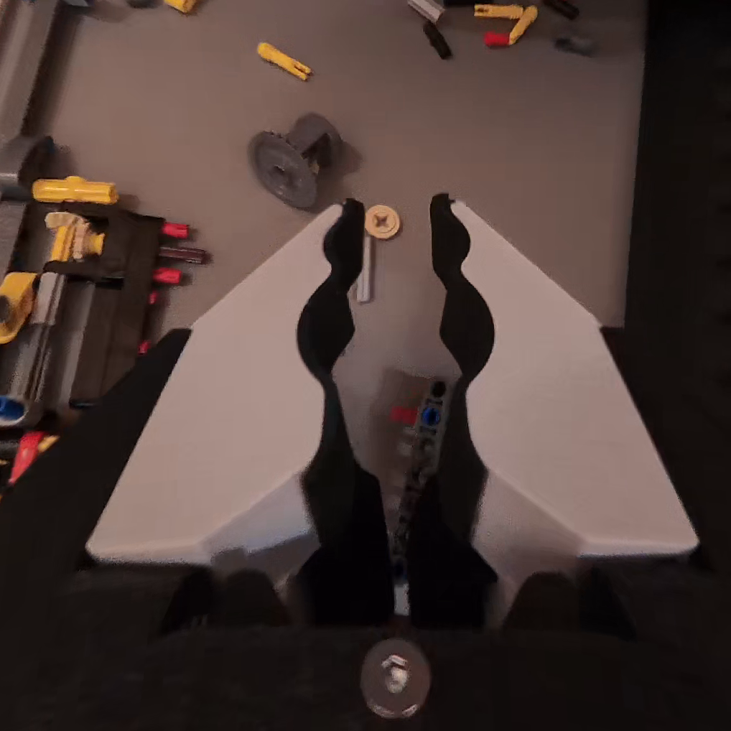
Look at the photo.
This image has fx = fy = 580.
From the surface at (x=408, y=581) to the surface at (x=95, y=523) it is 13.0 cm.
From the surface at (x=370, y=388) to the surface at (x=439, y=62) it is 13.7 cm.
From the surface at (x=224, y=727) to the surface at (x=487, y=496) it is 3.5 cm.
The z-distance from the camera to the surface at (x=95, y=523) is 7.2 cm.
Out of the surface at (x=370, y=388) and the surface at (x=224, y=727), the one further from the camera is the surface at (x=370, y=388).
The z-distance from the camera to the surface at (x=416, y=70) is 21.8 cm.
From the look of it, the surface at (x=487, y=496) is 7.3 cm from the camera.
